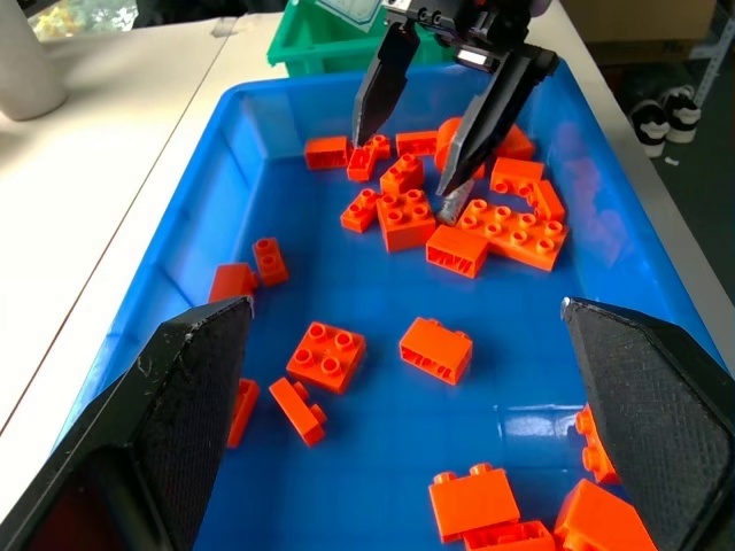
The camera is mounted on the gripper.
The depth of the spot at pixel <393, 474> is 195 millimetres.
The z-distance from the camera to the spot at pixel <265, 266> is 266 millimetres.
Going straight from the spot at pixel <265, 266> to the spot at pixel <393, 474> covers 136 millimetres.
The spot at pixel <415, 317> appears at a camera distance of 244 millimetres.
